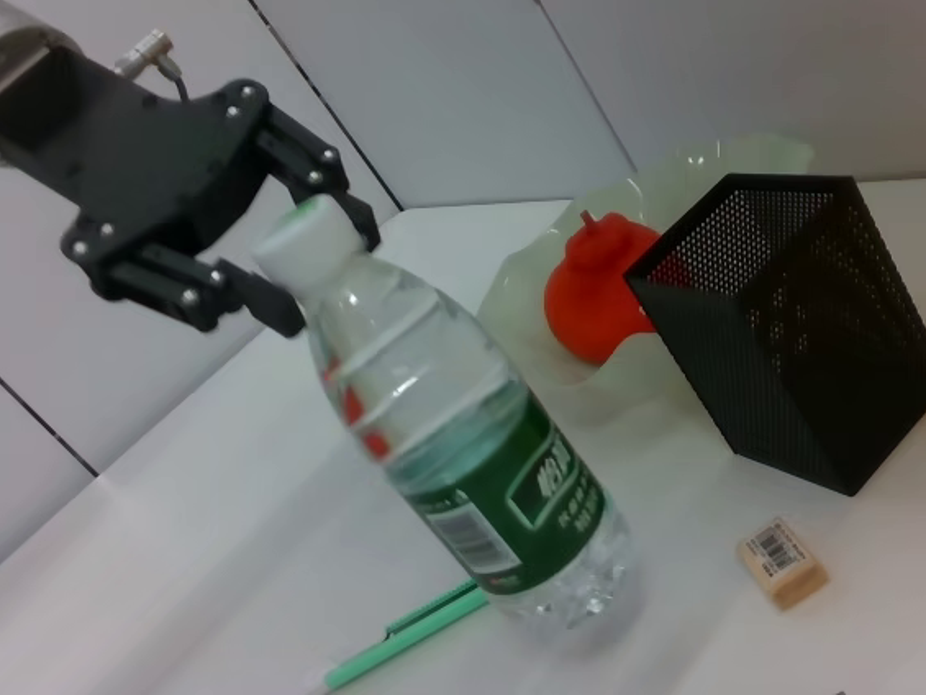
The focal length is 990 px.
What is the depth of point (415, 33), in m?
0.823
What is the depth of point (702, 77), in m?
0.627
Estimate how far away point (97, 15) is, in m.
0.910
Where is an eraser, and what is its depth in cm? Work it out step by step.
Pixel: (782, 561)
Opposite edges: (760, 531), (806, 597)
Span in the image = sqrt((806 - 760)^2 + (597 - 531)^2) = 80 px
Actual span: about 3.1 cm
Distance = focal length * actual span / span in the image = 990 * 3.1 / 80 = 38.4 cm
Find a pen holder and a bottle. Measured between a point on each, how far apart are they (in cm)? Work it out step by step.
Pen holder: at (795, 327), depth: about 37.7 cm
Bottle: at (476, 474), depth: about 34.9 cm
Offset across the image: about 13.0 cm
Depth offset = 37.7 - 34.9 = 2.8 cm
Total distance = sqrt(offset across the image^2 + depth offset^2) = sqrt(13.0^2 + 2.8^2) = 13.3 cm
